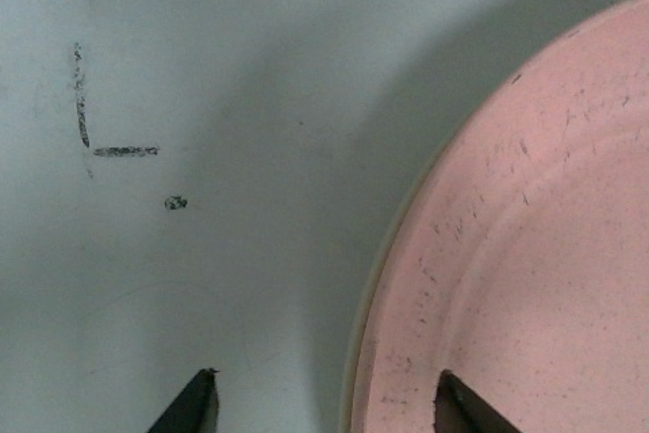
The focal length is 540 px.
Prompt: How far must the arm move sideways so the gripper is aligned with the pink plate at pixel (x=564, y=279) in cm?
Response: Right: 8.0 centimetres

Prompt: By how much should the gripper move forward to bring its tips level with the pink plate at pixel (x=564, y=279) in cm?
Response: 5.8 centimetres

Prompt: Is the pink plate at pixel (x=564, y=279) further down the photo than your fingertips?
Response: No

